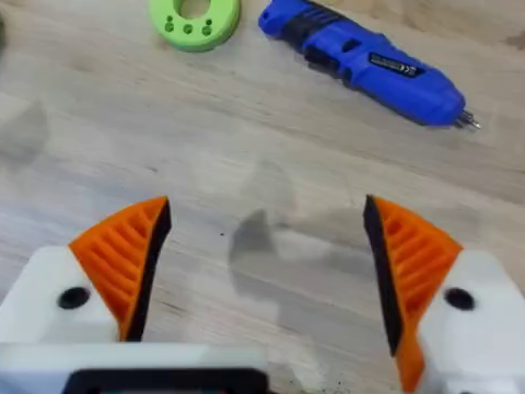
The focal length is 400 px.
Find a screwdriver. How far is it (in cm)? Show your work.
Pixel: (348, 50)
Edge pixels: (360, 90), (386, 39)
Size in pixels = √((386 - 360)² + (90 - 39)²) = 57 px
Real size ≈ 5.0 cm
Depth = focal length · real size / size in pixels = 400 · 5.0 / 57 = 35.1 cm
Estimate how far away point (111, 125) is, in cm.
41.7
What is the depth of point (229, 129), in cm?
40.7
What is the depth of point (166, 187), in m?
0.41
